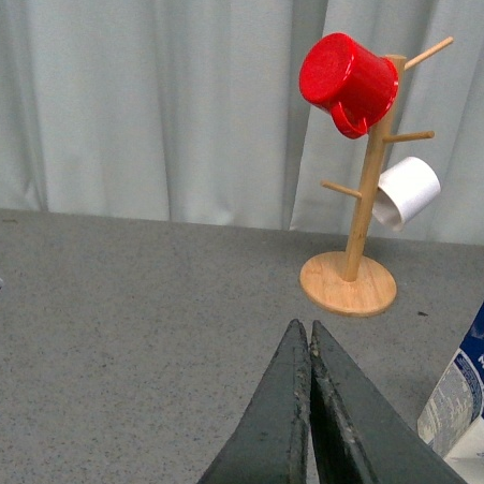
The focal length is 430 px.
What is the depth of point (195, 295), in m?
0.555
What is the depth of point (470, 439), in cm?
30.3
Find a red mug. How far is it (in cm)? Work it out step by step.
Pixel: (352, 84)
Edges: (312, 47), (384, 114)
Apparent size = √((384 - 312)² + (114 - 47)²) = 98 px
Actual size ≈ 9.3 cm
Depth = focal length × actual size / apparent size = 430 × 9.3 / 98 = 40.8 cm
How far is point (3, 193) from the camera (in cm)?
70.1
